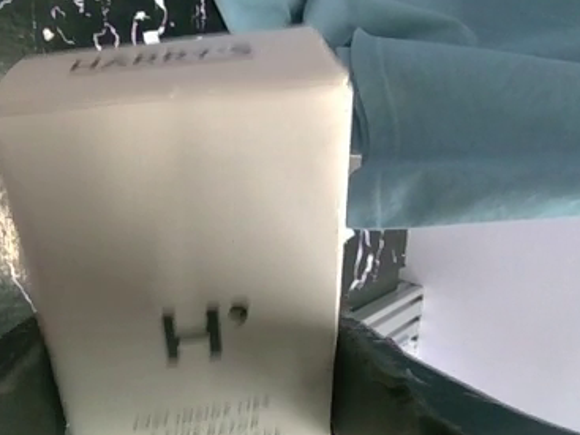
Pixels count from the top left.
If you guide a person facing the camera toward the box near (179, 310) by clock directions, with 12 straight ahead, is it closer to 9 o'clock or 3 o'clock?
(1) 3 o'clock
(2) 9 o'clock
1
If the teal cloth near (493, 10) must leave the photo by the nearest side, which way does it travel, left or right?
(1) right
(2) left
1
